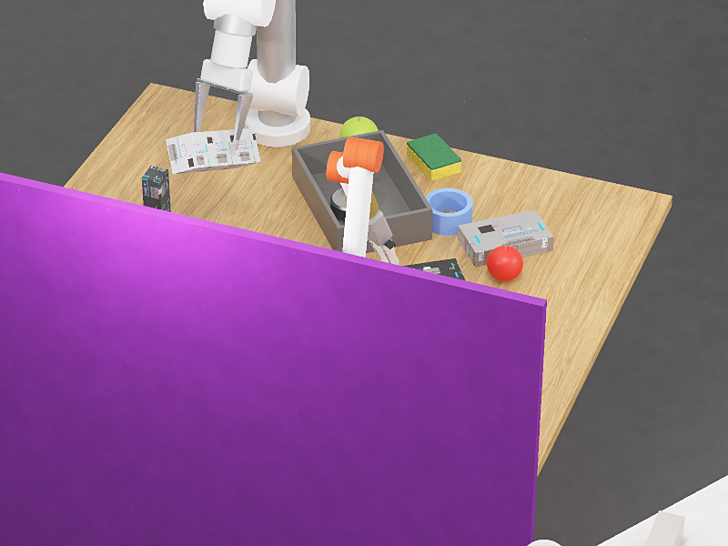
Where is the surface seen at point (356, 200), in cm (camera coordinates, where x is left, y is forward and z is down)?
(1.4, 435.3, -12.7)

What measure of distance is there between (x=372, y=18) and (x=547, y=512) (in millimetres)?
2117

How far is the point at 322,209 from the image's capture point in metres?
4.96

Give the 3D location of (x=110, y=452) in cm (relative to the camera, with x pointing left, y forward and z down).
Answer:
(48.7, 474.5, 34.5)

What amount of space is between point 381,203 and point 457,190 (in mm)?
161

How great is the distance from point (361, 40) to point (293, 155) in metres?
1.96

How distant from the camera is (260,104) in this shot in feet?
17.05

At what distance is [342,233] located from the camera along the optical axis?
4.89 metres

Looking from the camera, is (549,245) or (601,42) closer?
(549,245)

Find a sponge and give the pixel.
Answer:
(433, 156)

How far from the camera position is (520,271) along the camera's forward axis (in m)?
4.84

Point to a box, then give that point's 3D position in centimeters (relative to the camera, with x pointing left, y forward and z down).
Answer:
(505, 233), at (-28.2, 493.1, -7.9)

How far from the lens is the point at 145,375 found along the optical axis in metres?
4.59

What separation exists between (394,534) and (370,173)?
70.6 cm

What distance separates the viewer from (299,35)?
703.5cm

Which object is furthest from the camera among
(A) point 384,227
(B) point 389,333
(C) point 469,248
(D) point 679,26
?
(D) point 679,26

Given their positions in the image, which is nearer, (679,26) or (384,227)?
(384,227)

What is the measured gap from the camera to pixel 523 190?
16.769ft

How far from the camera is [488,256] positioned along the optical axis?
15.926ft
